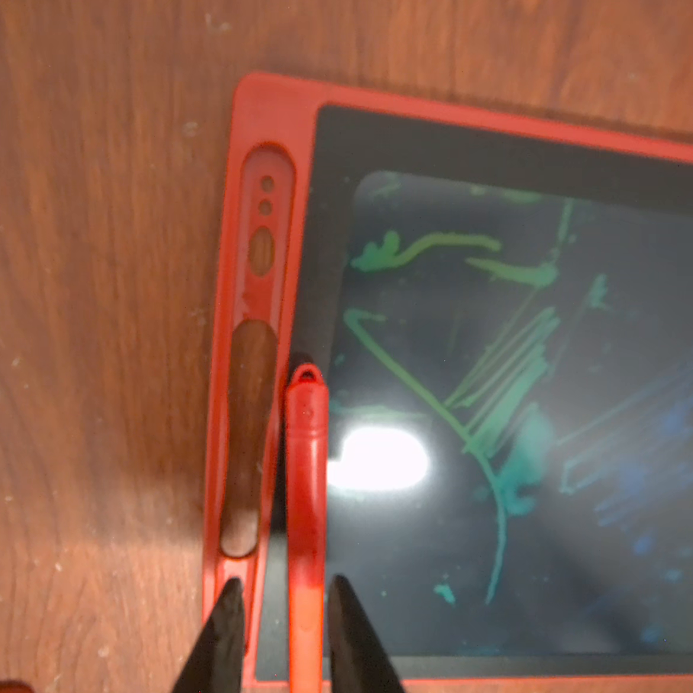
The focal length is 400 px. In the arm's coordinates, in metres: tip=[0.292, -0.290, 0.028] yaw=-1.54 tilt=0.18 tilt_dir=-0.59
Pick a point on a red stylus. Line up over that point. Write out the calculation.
Red stylus: at (305, 489)
Going straight down, the gripper lands at: (291, 587)
Error right in the picture ≈ 0.004 m
Error up in the picture ≈ 0.025 m
Picture right, in the arm's axes = (cos(yaw), sin(yaw)) = (cos(-1.54), sin(-1.54)) = (0.031, -1.000)
Picture up, in the arm's axes = (-sin(yaw), cos(yaw)) = (1.000, 0.031)
Move = error right × picture right + error up × picture up = 0.004 × (0.031, -1.000) + 0.025 × (1.000, 0.031) = (0.025, -0.003) m
Target = tip + move = (0.292, -0.290) + (0.025, -0.003) = (0.317, -0.293) m
Length of the move = √(0.025² + (-0.003)²) = 0.025 m
Lined up to begin with (within 0.02 m)? 0.025 ≥ 0.02, so no
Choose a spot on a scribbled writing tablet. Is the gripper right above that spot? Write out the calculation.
Scribbled writing tablet: at (590, 428)
Going straight down, the gripper lands at: (291, 587)
Error right in the picture ≈ 0.076 m
Error up in the picture ≈ 0.032 m
Picture right, in the arm's axes = (cos(yaw), sin(yaw)) = (cos(-1.54), sin(-1.54)) = (0.031, -1.000)
Picture up, in the arm's axes = (-sin(yaw), cos(yaw)) = (1.000, 0.031)
Move = error right × picture right + error up × picture up = 0.076 × (0.031, -1.000) + 0.032 × (1.000, 0.031) = (0.034, -0.075) m
Target = tip + move = (0.292, -0.290) + (0.034, -0.075) = (0.326, -0.365) m
Length of the move = √(0.034² + (-0.075)²) = 0.082 m
Lined up (within 0.02 m)? 0.082 ≥ 0.02, so no
